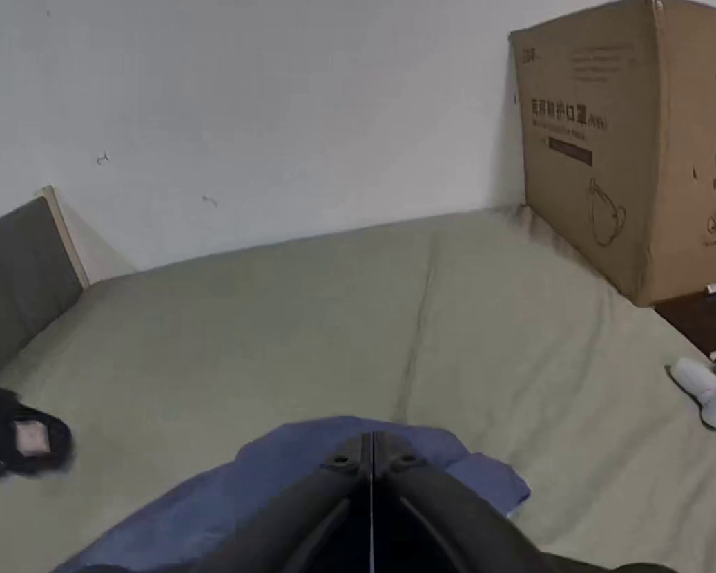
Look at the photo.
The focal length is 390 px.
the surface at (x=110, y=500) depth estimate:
0.402 m
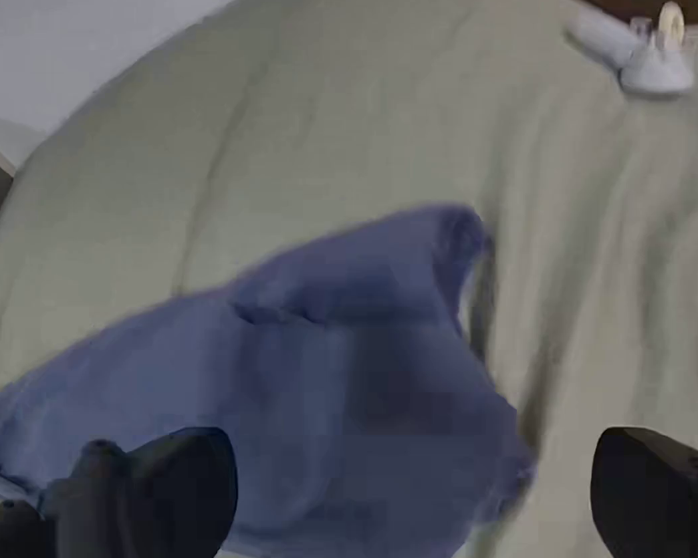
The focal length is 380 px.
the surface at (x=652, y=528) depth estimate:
0.054 m
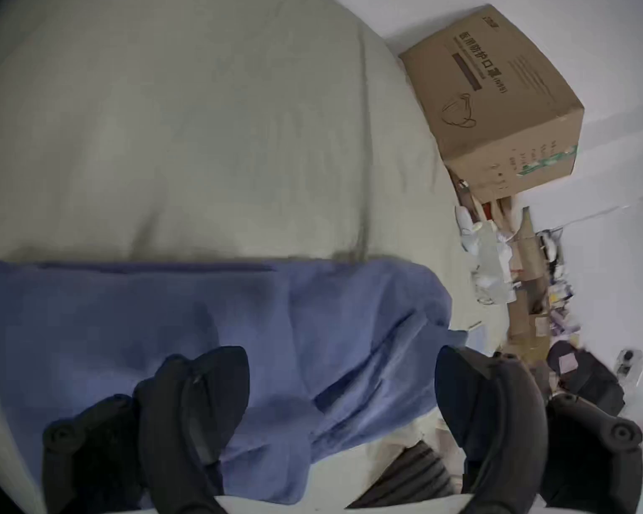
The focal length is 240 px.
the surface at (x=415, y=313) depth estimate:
0.220 m
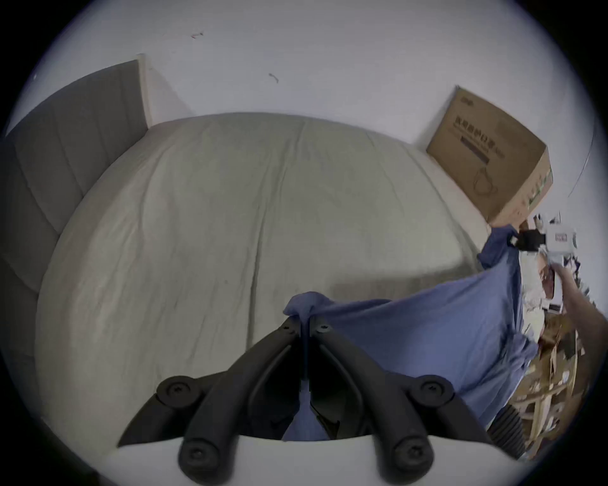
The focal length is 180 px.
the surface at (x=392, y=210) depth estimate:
0.361 m
